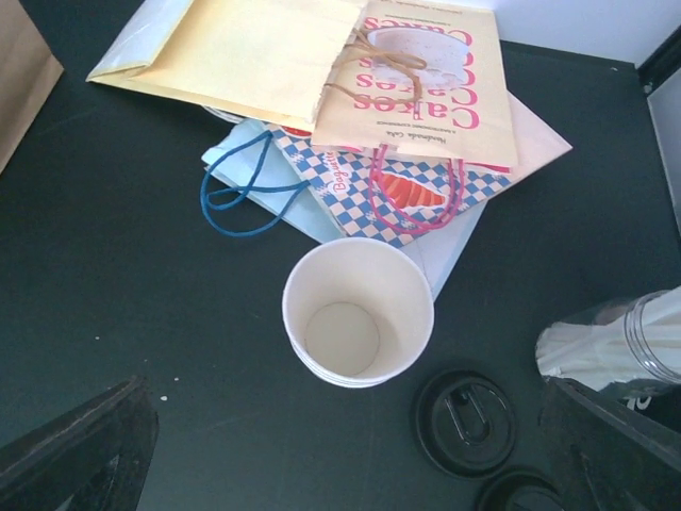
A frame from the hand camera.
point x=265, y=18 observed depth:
46.2 cm
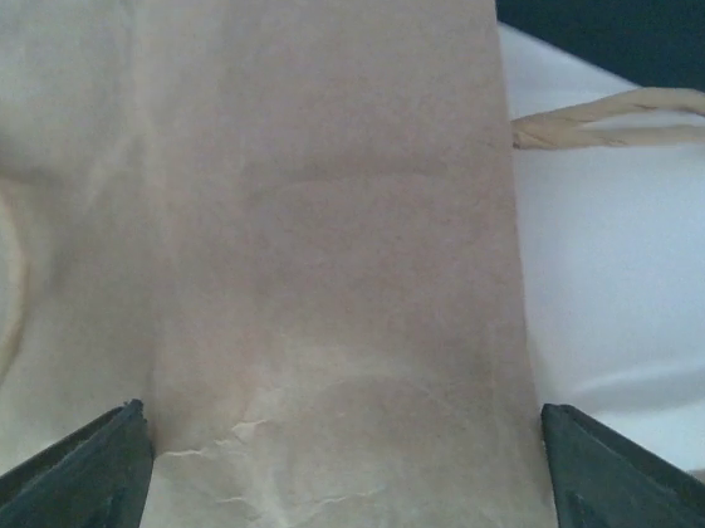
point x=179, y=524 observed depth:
9.4 cm
